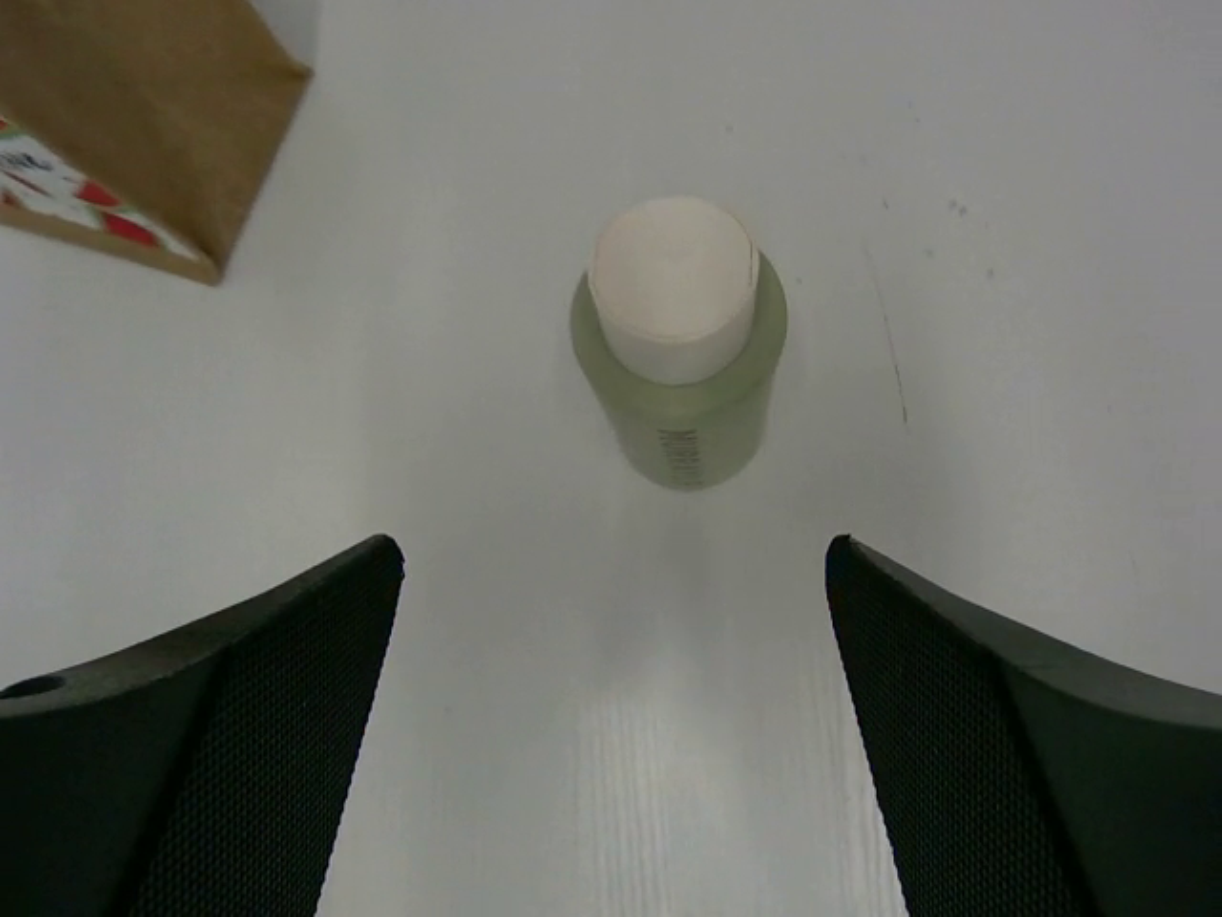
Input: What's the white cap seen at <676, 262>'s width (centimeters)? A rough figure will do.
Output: 4 cm
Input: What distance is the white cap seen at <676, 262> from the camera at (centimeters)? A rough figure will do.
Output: 20 cm
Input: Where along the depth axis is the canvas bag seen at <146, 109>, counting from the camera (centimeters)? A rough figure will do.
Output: 34 cm
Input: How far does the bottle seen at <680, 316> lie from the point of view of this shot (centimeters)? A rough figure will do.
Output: 20 cm
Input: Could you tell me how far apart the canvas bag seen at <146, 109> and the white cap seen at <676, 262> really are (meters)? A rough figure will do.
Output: 0.29 m
